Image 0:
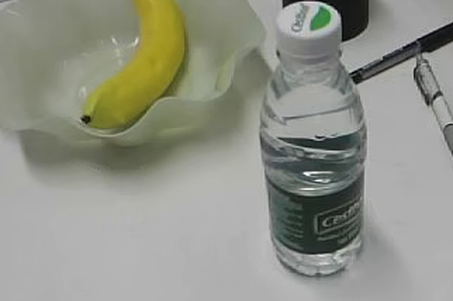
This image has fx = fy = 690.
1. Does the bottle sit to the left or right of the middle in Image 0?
right
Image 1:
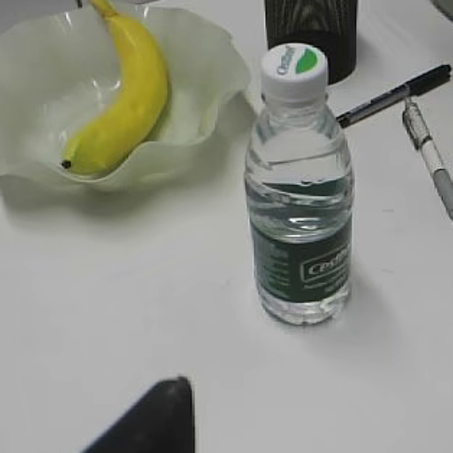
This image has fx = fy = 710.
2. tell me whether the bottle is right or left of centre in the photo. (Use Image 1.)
right
